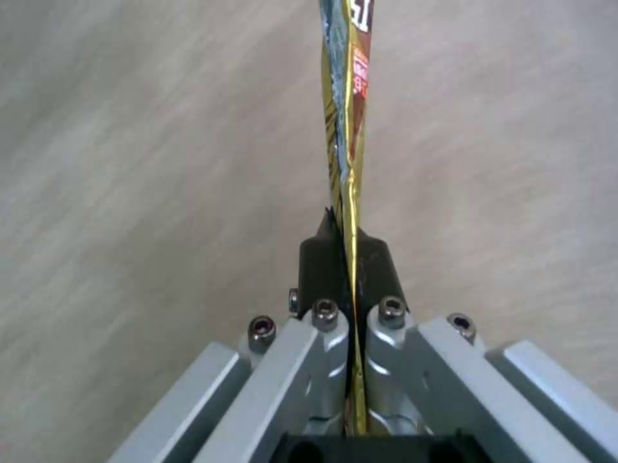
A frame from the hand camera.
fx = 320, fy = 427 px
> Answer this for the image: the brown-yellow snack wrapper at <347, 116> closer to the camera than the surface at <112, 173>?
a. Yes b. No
a
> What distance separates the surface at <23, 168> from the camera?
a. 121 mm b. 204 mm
b
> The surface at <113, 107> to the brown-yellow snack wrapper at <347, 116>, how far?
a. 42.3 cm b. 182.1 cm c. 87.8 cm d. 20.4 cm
d
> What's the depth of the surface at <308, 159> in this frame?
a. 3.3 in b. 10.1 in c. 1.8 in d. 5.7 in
b
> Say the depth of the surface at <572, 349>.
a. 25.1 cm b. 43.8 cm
a
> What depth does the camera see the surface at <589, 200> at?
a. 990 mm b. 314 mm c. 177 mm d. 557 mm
b
